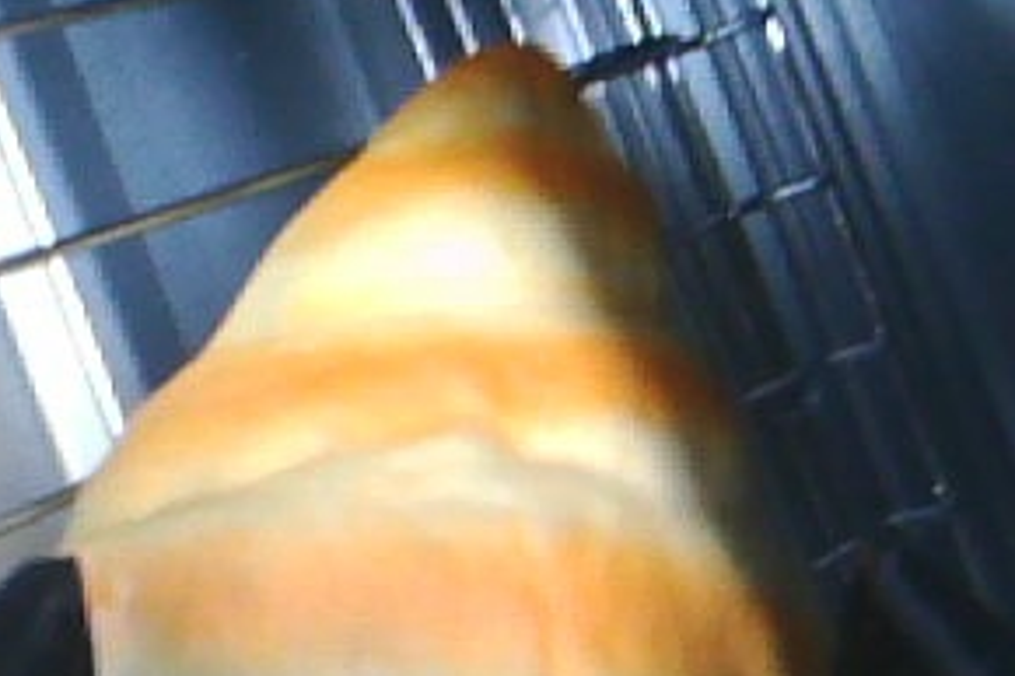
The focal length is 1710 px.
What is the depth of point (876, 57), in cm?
30.3
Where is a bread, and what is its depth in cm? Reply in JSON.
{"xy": [456, 667], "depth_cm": 12.0}
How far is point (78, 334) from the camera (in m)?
0.213
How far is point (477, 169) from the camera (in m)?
0.153
